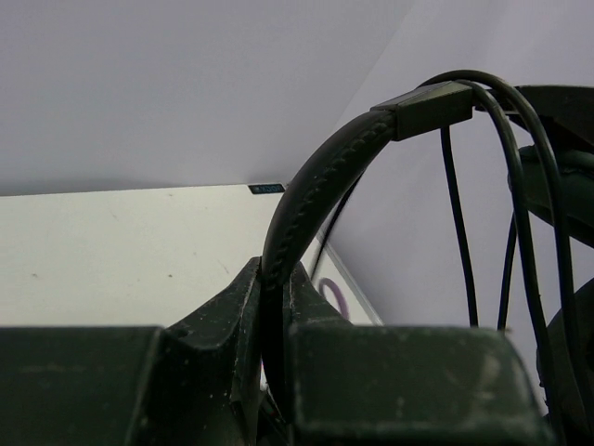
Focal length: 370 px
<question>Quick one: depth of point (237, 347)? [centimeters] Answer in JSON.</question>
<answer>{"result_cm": 6.6}</answer>
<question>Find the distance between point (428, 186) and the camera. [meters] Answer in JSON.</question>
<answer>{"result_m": 0.759}</answer>
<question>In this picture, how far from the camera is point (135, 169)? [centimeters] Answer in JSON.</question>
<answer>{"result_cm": 72.5}</answer>
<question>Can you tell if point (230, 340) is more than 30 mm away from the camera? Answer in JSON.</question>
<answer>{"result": true}</answer>
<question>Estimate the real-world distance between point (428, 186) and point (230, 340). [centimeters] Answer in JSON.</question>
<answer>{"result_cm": 76.1}</answer>
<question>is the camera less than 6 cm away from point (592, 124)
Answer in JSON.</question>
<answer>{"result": false}</answer>
